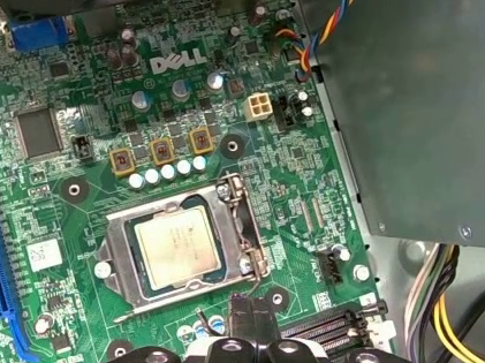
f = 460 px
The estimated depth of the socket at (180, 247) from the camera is 20.3 cm.
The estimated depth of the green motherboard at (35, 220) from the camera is 20.1 cm.
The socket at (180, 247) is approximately 4.6 cm in width.
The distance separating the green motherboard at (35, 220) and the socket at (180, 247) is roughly 6.5 cm.
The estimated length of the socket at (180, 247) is 6.9 cm.
